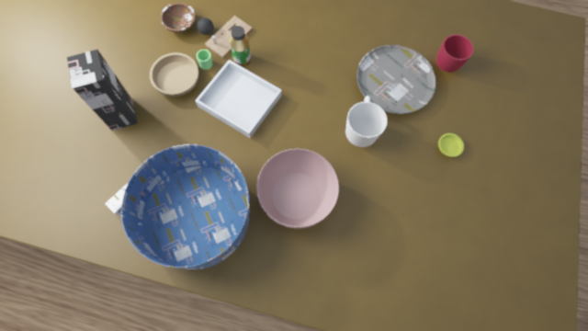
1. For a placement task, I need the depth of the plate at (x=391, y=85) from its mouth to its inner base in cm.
1.2
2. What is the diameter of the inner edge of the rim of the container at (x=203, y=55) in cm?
2.9
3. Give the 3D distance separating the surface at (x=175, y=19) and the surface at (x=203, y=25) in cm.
9.4
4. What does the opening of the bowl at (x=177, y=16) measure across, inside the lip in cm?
7.5
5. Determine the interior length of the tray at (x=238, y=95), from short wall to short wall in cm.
13.7
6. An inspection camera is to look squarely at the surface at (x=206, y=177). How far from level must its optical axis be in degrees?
90
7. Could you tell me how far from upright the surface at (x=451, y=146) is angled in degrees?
90
